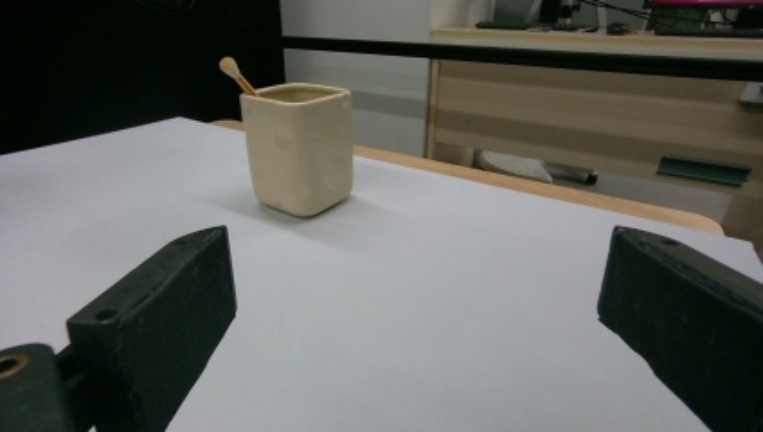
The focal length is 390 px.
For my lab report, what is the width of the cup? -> 9.3cm.
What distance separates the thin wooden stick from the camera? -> 33.1cm.
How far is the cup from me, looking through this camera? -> 32.4cm.
